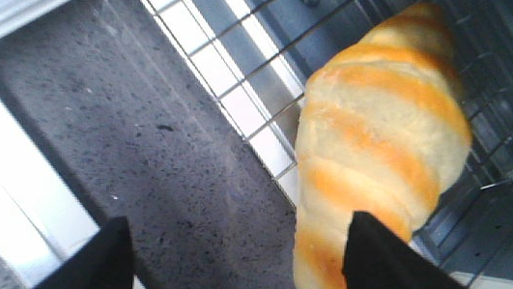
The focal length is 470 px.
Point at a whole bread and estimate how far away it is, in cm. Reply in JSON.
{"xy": [383, 140], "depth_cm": 19.4}
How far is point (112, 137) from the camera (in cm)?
26.5
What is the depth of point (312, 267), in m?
0.201
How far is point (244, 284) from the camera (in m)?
0.282
